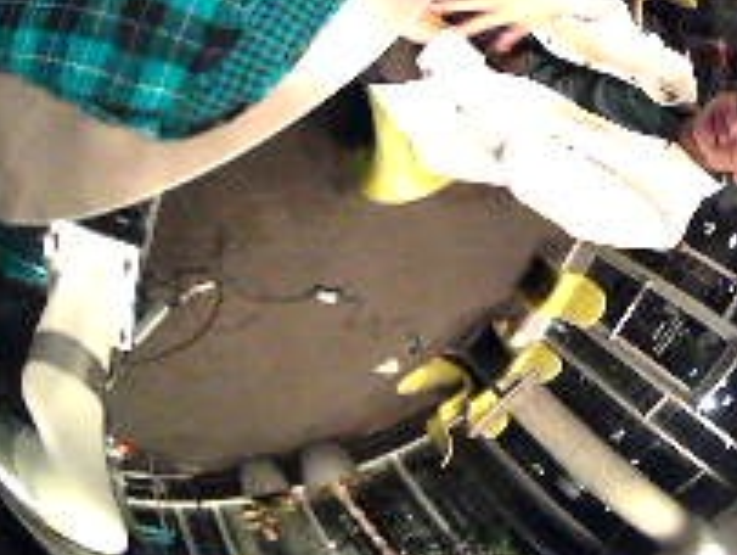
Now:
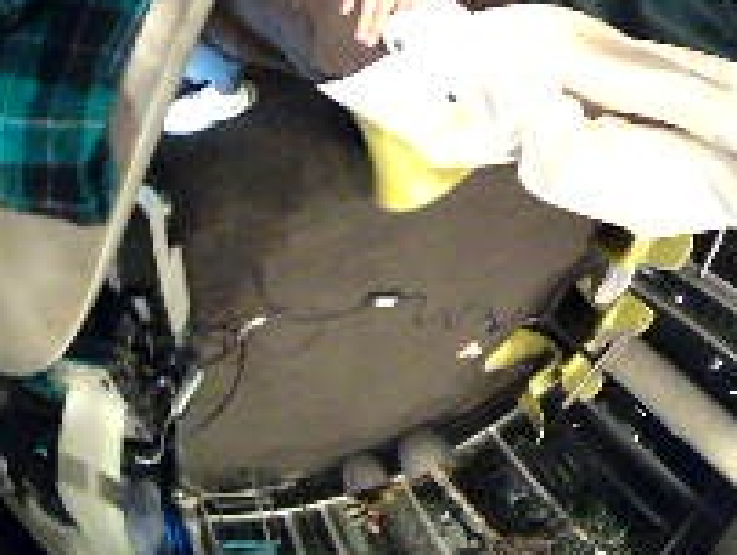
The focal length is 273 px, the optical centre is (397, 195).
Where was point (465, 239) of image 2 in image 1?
[410, 254]
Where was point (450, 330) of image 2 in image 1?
[376, 341]
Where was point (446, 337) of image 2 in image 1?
[371, 348]
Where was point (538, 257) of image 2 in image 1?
[466, 289]
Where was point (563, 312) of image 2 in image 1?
[479, 348]
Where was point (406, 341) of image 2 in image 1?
[335, 343]
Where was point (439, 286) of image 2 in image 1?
[378, 295]
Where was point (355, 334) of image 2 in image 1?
[291, 324]
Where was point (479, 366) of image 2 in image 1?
[394, 386]
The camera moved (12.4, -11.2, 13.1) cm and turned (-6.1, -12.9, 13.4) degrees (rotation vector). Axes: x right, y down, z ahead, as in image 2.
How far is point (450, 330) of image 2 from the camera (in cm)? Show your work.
Match in image 1: (376, 341)
Lens distortion: too large to triangulate
Depth ≈ 163.0 cm
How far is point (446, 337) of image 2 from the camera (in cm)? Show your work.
Match in image 1: (371, 348)
Lens distortion: too large to triangulate
Depth ≈ 164.7 cm
